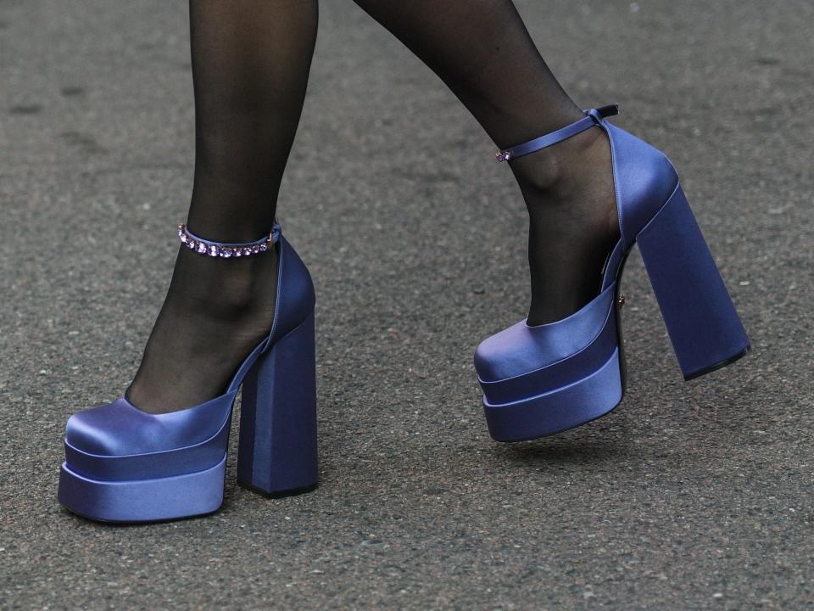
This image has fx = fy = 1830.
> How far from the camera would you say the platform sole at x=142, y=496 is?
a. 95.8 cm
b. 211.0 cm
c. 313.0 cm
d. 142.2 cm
d
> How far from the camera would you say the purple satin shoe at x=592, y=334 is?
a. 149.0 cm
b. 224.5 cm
a
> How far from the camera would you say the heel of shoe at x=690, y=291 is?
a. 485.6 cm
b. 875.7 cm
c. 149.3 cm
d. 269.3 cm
c
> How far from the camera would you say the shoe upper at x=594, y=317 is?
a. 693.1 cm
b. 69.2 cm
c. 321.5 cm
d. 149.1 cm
d
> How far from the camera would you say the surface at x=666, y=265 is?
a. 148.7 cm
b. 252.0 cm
a
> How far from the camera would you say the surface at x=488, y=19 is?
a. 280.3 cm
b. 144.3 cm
b
